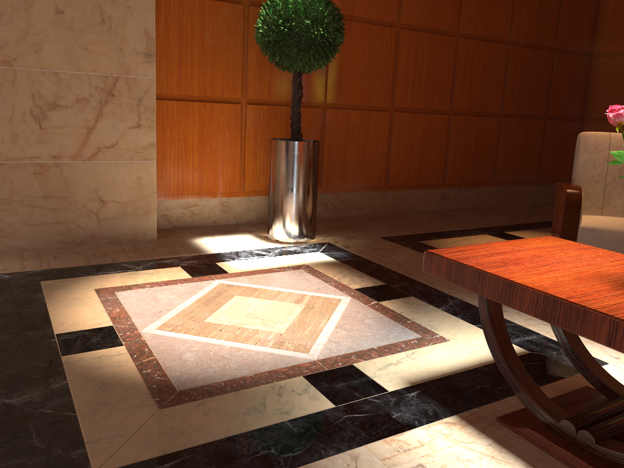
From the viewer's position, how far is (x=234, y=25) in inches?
174

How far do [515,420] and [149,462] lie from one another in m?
1.20

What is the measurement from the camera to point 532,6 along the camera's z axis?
20.1 ft

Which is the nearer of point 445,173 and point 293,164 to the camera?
point 293,164

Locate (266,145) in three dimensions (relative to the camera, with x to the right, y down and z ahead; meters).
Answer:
(-0.40, -0.59, 4.77)

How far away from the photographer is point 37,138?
3566 millimetres

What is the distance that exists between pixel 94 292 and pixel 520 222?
13.9ft

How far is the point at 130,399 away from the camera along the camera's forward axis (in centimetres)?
188

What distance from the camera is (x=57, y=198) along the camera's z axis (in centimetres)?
370

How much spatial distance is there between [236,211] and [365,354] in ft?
8.84

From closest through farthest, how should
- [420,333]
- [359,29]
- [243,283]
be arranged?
[420,333]
[243,283]
[359,29]

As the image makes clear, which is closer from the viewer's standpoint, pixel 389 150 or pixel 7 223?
pixel 7 223

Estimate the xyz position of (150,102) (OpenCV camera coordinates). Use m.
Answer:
(-1.16, -0.79, 3.89)

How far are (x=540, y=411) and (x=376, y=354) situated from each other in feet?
2.42

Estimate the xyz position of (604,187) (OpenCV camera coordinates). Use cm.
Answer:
(210, -18, 388)

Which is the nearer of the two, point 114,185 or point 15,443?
point 15,443

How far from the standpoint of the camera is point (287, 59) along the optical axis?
398 centimetres

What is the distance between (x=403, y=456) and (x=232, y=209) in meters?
3.36

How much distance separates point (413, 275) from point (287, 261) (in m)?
0.84

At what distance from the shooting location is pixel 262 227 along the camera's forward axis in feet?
15.4

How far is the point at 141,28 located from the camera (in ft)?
12.4

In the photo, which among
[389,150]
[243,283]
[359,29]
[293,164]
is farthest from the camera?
[389,150]

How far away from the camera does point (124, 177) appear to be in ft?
12.8
